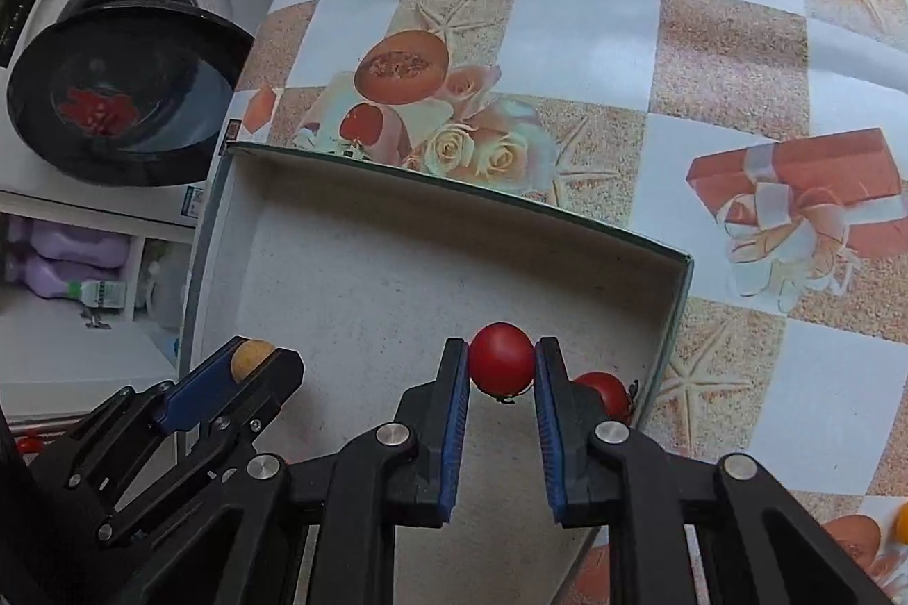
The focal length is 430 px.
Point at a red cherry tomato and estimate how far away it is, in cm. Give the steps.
Position in the image: (499, 358)
Opposite edges: (501, 322), (501, 398)
Size in the image = 398 - 322 = 76 px
Actual size ~ 2.1 cm
Distance from the camera = focal length * actual size / size in the image = 430 * 2.1 / 76 = 11.9 cm
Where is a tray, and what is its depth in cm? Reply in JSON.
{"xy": [349, 264], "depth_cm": 18.1}
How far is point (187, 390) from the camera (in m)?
0.134
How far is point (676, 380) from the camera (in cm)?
13.7
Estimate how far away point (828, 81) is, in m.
0.125
